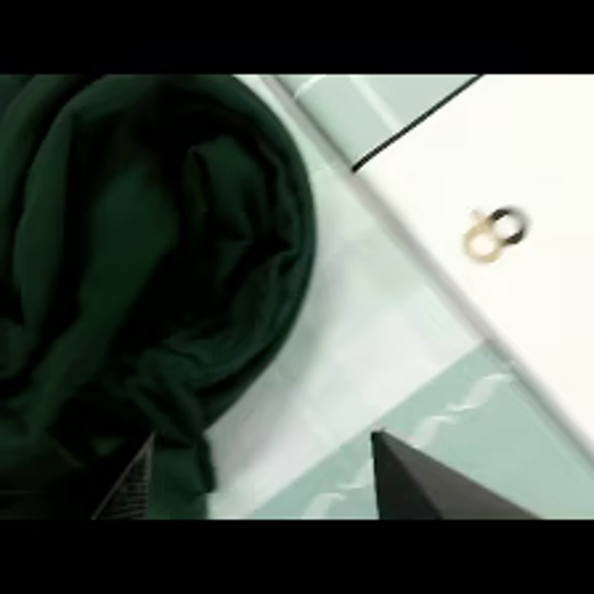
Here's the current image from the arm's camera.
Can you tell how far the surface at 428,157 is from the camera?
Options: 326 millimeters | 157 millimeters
326 millimeters
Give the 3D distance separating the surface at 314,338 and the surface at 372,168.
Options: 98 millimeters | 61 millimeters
98 millimeters
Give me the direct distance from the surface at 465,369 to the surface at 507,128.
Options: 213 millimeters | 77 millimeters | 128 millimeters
128 millimeters
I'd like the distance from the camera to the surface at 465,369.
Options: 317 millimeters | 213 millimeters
317 millimeters
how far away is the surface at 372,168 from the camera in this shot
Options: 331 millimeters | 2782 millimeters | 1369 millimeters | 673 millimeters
331 millimeters
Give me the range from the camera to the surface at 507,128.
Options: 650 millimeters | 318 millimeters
318 millimeters
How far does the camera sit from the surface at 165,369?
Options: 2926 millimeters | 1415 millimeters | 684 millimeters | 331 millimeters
331 millimeters
